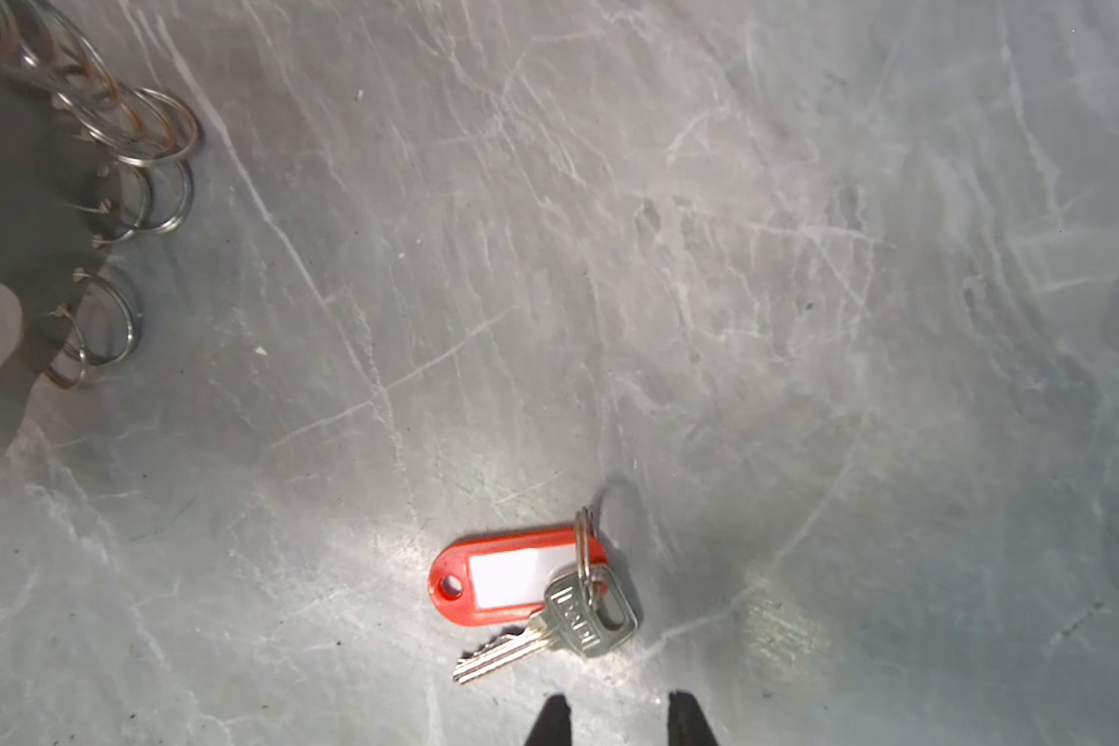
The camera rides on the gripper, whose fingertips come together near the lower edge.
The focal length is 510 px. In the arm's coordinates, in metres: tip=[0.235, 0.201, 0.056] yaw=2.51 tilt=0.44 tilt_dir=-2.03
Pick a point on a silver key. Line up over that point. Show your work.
Silver key: at (585, 618)
Going straight down, the gripper lands at: (626, 618)
Gap right in the picture ≈ -0.010 m
Gap up in the picture ≈ 0.000 m
Picture right, in the arm's axes = (cos(yaw), sin(yaw)) = (cos(2.51), sin(2.51)) = (-0.807, 0.590)
Picture up, in the arm's axes = (-sin(yaw), cos(yaw)) = (-0.590, -0.807)
Move = gap right × picture right + gap up × picture up = -0.010 × (-0.807, 0.590) + 0.000 × (-0.590, -0.807) = (0.008, -0.006) m
Target = tip + move = (0.235, 0.201) + (0.008, -0.006) = (0.243, 0.195) m
Length of the move = √(0.008² + (-0.006)²) = 0.010 m
Lined up before moving (within 0.02 m)? 0.010 < 0.02, so yes
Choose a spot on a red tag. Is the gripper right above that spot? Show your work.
Red tag: at (508, 574)
Going straight down, the gripper lands at: (626, 618)
Gap right in the picture ≈ -0.031 m
Gap up in the picture ≈ 0.012 m
Picture right, in the arm's axes = (cos(yaw), sin(yaw)) = (cos(2.51), sin(2.51)) = (-0.807, 0.590)
Picture up, in the arm's axes = (-sin(yaw), cos(yaw)) = (-0.590, -0.807)
Move = gap right × picture right + gap up × picture up = -0.031 × (-0.807, 0.590) + 0.012 × (-0.590, -0.807) = (0.018, -0.028) m
Target = tip + move = (0.235, 0.201) + (0.018, -0.028) = (0.253, 0.173) m
Length of the move = √(0.018² + (-0.028)²) = 0.033 m
Lined up (within 0.02 m)? 0.033 ≥ 0.02, so no
